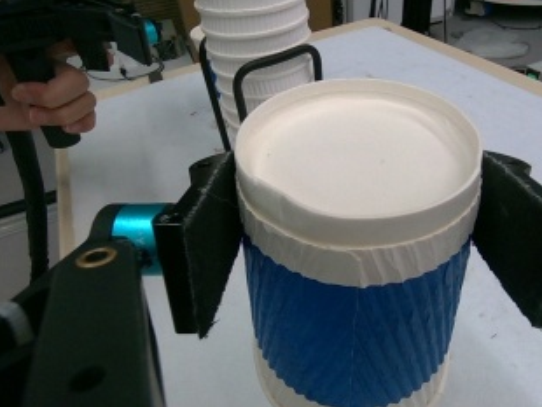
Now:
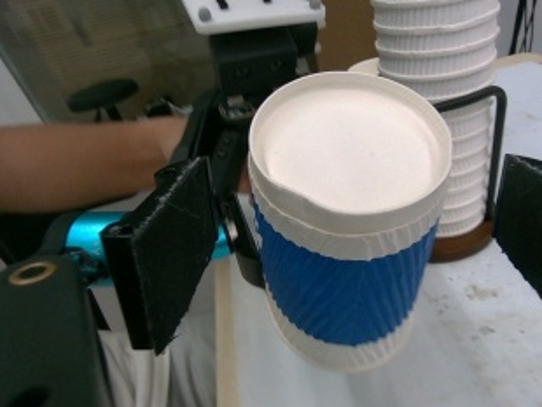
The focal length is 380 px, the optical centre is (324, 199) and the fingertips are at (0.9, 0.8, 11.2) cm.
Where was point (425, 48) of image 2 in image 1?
[236, 7]
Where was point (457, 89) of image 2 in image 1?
[272, 47]
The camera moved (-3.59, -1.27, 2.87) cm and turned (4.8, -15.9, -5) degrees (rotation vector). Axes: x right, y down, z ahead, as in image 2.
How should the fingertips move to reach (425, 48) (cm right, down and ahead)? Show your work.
Same point in image 1: (236, 7)
Lens distortion: small
With the camera's turn undone = (236, 7) rotated by (-4.8, 15.9, 5) degrees = (359, 47)
Disparity in x = 359 - 425 = -66 px
Pixels from centre = 359 - 324 = 35 px
Depth = (focal length · move right - pixels from centre · move ahead) / disparity = (380 · (-3.59) - 35 · 2.87) / (-66) = (-1364.2 - 100.45) / (-66) = -1464.65 / (-66) = 22.2 cm
Right of the camera = (x - centre x) · depth / focal length = (425 - 324) · 22.2 / 380 = 5.9 cm
Down from the camera = (y - centre y) · depth / focal length = (48 - 199) · 22.2 / 380 = -8.8 cm
From the fingertips = (right, down, depth) - fingertips = (5.9, -8.8, 22.2) - (0.9, 0.8, 11.2) = (5.0, -9.6, 11.0) cm
Between the fingers? no
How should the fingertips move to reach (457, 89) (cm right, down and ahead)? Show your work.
Same point in image 1: (272, 47)
Lens distortion: small
With the camera's turn undone = (272, 47) rotated by (-4.8, 15.9, 5) degrees = (390, 83)
Disparity in x = 390 - 457 = -67 px
Pixels from centre = 390 - 324 = 66 px
Depth = (focal length · move right - pixels from centre · move ahead) / disparity = (380 · (-3.59) - 66 · 2.87) / (-67) = (-1364.2 - 189.42) / (-67) = -1553.62 / (-67) = 23.2 cm
Right of the camera = (x - centre x) · depth / focal length = (457 - 324) · 23.2 / 380 = 8.1 cm
Down from the camera = (y - centre y) · depth / focal length = (89 - 199) · 23.2 / 380 = -6.7 cm
From the fingertips = (right, down, depth) - fingertips = (8.1, -6.7, 23.2) - (0.9, 0.8, 11.2) = (7.2, -7.5, 12.0) cm
Between the fingers? no
